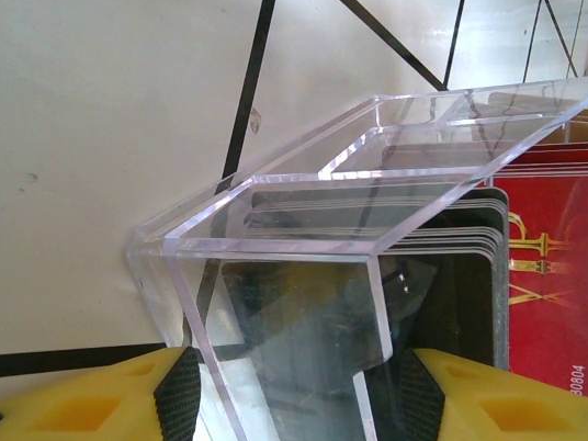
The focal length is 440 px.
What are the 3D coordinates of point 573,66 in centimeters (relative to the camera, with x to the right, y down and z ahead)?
(22.2, -12.2, 33.8)

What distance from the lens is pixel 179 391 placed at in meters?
0.082

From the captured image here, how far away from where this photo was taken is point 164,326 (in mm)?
95

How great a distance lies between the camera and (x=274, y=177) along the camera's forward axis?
0.111m

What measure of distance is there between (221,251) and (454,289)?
0.145ft

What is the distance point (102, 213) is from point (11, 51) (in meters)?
0.030

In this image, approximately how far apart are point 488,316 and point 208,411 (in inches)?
2.77

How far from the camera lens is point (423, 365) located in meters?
0.081

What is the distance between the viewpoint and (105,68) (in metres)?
0.077

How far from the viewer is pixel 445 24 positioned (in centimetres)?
17.0

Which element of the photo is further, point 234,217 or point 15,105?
point 234,217

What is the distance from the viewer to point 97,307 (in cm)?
8.3

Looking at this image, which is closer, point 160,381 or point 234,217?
point 160,381

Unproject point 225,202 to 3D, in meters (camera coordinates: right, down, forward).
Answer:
(-0.016, -0.004, 0.100)

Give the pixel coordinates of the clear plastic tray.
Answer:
[307,208]

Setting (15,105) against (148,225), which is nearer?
(15,105)

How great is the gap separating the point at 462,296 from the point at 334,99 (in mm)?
70

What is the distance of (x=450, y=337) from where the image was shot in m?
0.084
